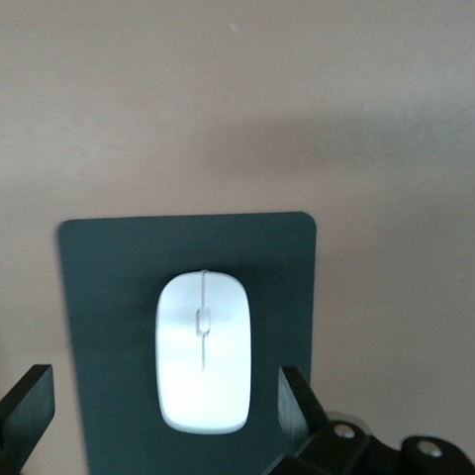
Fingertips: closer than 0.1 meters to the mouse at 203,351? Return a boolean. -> true
